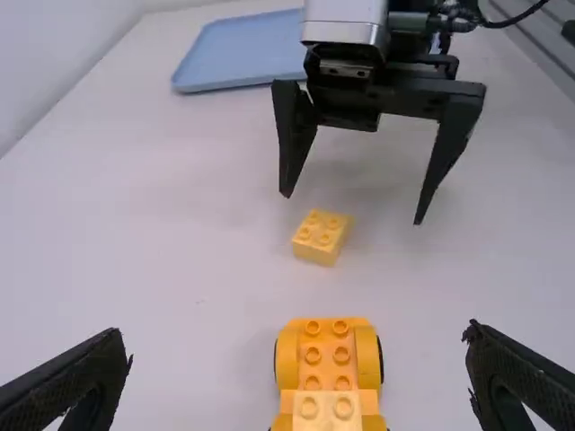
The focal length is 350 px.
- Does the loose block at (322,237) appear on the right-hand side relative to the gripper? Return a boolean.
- true
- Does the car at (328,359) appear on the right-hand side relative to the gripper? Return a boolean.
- true
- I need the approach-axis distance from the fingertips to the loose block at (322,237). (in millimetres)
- The forward distance from the fingertips along the approach axis to the loose block at (322,237) is 155 millimetres.
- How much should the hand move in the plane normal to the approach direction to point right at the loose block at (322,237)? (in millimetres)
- The in-plane displacement from the gripper axis to the loose block at (322,237) amounts to 20 millimetres right and 53 millimetres down.
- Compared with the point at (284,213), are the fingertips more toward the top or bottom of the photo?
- The fingertips are closer to the bottom edge than the point at (284,213).
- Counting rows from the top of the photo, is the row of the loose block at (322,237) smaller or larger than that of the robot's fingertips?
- The row number is smaller for the loose block at (322,237).
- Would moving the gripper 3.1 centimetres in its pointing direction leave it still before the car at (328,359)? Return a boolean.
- true
